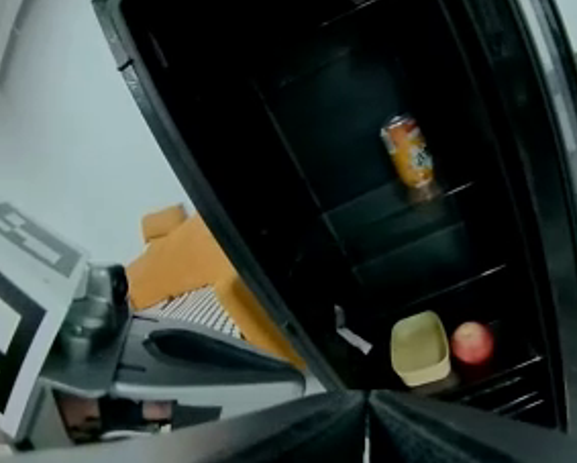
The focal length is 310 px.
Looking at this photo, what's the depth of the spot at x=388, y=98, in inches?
21.7 inches or so.

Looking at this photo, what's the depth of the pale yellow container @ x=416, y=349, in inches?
23.0 inches or so.

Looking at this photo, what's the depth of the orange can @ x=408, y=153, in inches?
18.0 inches or so.

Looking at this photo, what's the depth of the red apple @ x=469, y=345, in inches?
18.2 inches or so.

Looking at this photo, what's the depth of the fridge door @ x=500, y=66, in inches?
8.6 inches or so.

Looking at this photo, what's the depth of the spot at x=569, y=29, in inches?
24.4 inches or so.

